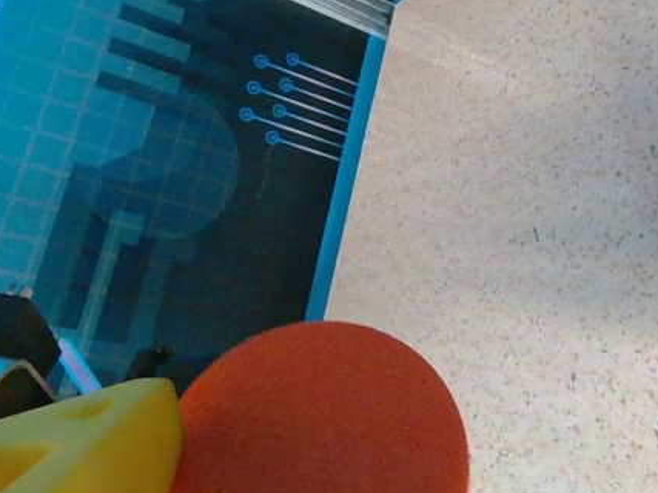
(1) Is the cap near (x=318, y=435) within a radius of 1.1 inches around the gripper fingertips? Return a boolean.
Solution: true
